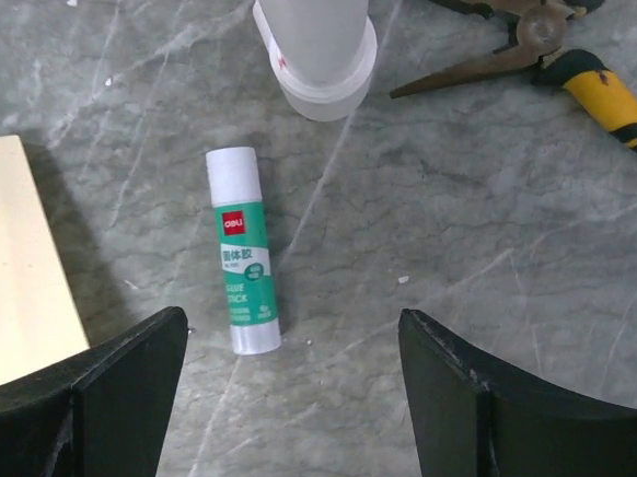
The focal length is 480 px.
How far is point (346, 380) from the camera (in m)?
0.207
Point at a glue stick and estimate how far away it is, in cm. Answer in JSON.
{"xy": [229, 163], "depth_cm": 18.1}
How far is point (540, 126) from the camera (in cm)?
19.3
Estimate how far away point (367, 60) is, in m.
0.144
